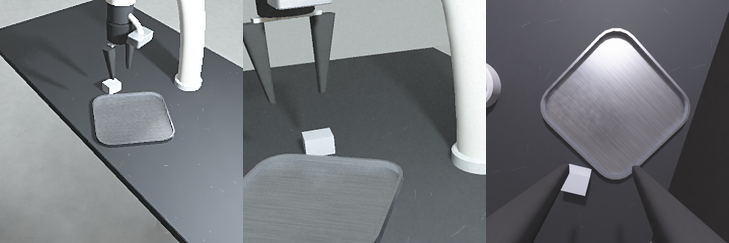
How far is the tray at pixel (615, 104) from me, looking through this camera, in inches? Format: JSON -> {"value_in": 9.7}
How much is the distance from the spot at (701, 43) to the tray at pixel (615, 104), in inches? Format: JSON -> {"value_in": 7.8}
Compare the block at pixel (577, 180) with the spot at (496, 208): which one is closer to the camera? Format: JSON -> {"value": "block at pixel (577, 180)"}
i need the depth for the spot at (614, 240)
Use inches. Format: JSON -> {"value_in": 11.0}
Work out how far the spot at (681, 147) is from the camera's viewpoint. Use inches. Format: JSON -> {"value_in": 10.3}
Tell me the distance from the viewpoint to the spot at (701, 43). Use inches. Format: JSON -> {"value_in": 9.5}
